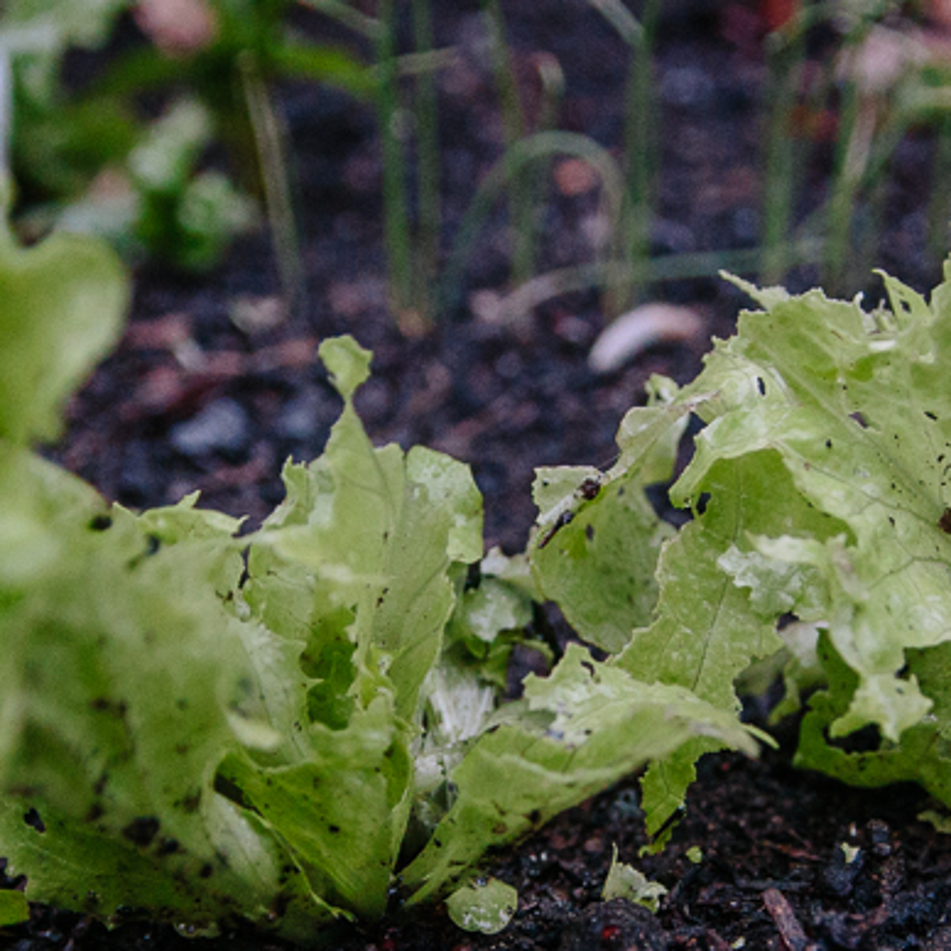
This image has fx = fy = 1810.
Tell me the distance from the camera to the lettuce seedling at pixel (35, 626). Give it in metres. Format: JSON
Answer: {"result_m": 0.254}
By how much does the camera's distance to the blade of grass at pixel (273, 180) exceed its distance to pixel (748, 386), in metres? Format: JSON
Answer: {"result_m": 0.236}
is pixel (116, 577) more distant from the lens than pixel (920, 905)
Format: JSON
Answer: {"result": false}
Pixel (832, 925) — depth, in metres? Format: JSON
Answer: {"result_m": 0.324}
Report the point-to-point distance between the blade of grass at pixel (273, 180) and pixel (832, 925). Give it in metres. Format: JSON
Answer: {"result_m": 0.322}
